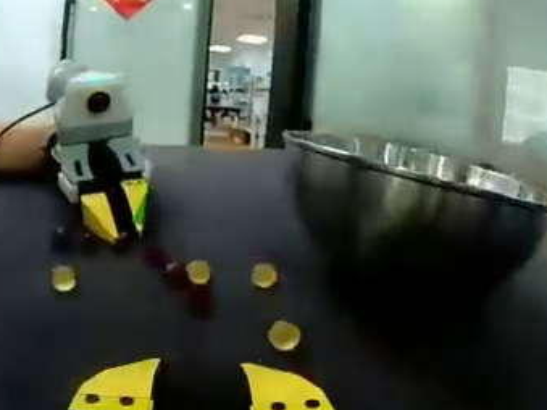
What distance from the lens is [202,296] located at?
0.187 metres

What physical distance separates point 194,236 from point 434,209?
18.9cm

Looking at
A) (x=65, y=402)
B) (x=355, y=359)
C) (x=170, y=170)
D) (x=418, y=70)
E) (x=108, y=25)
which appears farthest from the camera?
(x=108, y=25)

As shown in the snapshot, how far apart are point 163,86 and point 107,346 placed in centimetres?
179.3

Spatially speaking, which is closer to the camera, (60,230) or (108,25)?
(60,230)

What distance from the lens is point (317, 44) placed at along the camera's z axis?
0.871 meters

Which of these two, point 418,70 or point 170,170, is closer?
point 170,170

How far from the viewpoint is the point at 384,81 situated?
68.4cm

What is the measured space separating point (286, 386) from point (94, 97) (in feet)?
0.960

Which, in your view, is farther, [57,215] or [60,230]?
[57,215]

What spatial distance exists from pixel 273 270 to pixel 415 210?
105 millimetres

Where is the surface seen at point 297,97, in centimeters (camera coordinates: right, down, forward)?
(7.5, -29.7, 92.2)

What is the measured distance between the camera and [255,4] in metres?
1.829

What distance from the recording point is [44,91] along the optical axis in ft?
4.866

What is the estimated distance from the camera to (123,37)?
1.545m

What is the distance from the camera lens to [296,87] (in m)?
0.913

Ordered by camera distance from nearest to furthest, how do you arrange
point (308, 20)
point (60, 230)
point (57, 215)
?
1. point (60, 230)
2. point (57, 215)
3. point (308, 20)

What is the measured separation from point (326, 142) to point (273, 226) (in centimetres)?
9.5

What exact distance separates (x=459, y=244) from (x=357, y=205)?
5.4 centimetres

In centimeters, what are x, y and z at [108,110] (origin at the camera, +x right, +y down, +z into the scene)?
(-15.4, -9.2, 29.0)

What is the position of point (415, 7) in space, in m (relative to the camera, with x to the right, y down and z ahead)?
(0.308, -0.386, 0.564)

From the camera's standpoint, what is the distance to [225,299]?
189 mm

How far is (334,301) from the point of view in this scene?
20.5 centimetres
